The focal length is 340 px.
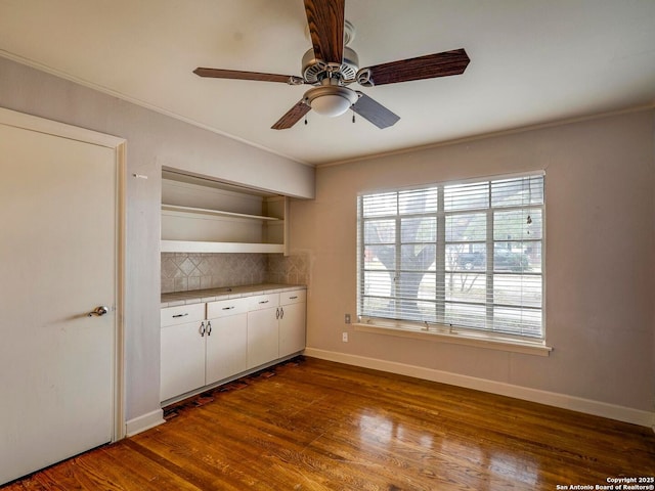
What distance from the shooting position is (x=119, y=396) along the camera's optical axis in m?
2.49

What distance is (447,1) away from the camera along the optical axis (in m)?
1.57

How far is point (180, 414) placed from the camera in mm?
2873

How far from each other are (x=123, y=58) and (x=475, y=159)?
121 inches

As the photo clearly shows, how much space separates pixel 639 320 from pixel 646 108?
169 cm

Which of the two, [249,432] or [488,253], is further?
[488,253]

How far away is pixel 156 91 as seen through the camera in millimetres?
2486

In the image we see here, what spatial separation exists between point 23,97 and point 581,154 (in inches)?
164

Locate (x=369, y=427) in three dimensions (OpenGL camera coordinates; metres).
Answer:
(0.33, -1.42, -2.67)

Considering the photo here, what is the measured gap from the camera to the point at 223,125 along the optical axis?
312 cm

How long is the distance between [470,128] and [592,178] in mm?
1101

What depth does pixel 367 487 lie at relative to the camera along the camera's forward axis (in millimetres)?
1987

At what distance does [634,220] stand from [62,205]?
4.24 meters

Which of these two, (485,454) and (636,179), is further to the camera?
(636,179)

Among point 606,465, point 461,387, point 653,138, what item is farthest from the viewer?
point 461,387

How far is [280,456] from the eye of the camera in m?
2.29

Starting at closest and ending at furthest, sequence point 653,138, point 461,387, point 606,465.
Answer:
point 606,465
point 653,138
point 461,387

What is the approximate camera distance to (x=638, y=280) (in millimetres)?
2738

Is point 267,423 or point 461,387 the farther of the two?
point 461,387

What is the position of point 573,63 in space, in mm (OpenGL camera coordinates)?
(1509, 1114, -2094)

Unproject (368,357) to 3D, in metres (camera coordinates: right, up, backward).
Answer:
(0.49, -1.33, -4.07)

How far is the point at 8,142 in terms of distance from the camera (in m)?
2.01

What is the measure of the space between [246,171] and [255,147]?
1.02 feet
